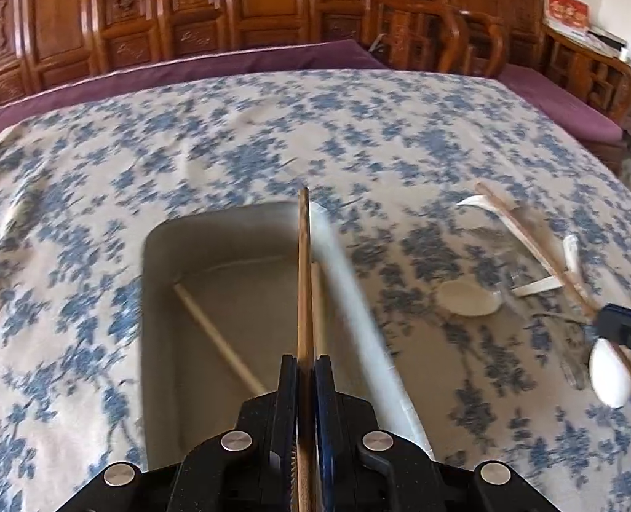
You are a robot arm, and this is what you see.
(1) 7cm: is the spot at pixel [71, 479] farther than that from the camera? Answer in JSON.
Solution: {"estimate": true}
(2) How far into the scene is the spot at pixel [422, 20], counting from the camera (centimetres)? Answer in JSON.
Solution: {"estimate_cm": 80.9}
(3) Estimate depth: the spot at pixel [142, 139]. Report lengths in centimetres. Answer in JSON.
Solution: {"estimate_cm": 43.0}
